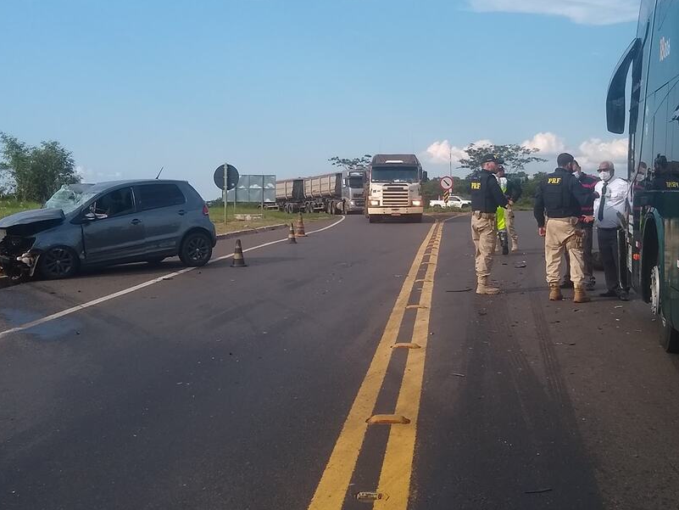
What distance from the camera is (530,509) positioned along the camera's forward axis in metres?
4.68

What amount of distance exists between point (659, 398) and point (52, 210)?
12.8m

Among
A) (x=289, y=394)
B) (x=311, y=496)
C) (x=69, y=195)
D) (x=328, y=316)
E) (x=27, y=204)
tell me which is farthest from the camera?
(x=27, y=204)

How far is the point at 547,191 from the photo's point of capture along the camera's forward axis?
40.3 feet

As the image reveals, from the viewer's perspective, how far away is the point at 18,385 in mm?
8119

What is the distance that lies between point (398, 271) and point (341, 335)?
6951 millimetres

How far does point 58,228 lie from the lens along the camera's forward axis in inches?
654

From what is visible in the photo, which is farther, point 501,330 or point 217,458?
point 501,330

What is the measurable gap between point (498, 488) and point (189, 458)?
1924 mm

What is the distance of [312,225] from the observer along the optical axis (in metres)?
40.9

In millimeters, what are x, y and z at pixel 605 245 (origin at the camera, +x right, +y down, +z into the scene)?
(3705, -127, 12709)

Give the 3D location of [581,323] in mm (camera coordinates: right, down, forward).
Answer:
(2732, 778, 10384)

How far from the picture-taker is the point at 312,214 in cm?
6243

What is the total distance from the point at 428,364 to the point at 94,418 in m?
2.90

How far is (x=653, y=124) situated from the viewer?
9.24 meters

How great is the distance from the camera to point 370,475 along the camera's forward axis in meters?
5.28

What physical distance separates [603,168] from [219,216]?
122 ft

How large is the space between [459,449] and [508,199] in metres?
9.59

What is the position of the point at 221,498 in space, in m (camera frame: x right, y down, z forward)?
(-0.62, 1.28, 5.05)

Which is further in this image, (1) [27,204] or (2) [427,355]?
(1) [27,204]

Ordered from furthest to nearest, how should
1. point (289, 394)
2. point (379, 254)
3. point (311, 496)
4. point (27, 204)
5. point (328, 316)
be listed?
point (27, 204) → point (379, 254) → point (328, 316) → point (289, 394) → point (311, 496)

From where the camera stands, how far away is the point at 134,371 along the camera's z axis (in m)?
8.54

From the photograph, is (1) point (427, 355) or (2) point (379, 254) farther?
(2) point (379, 254)
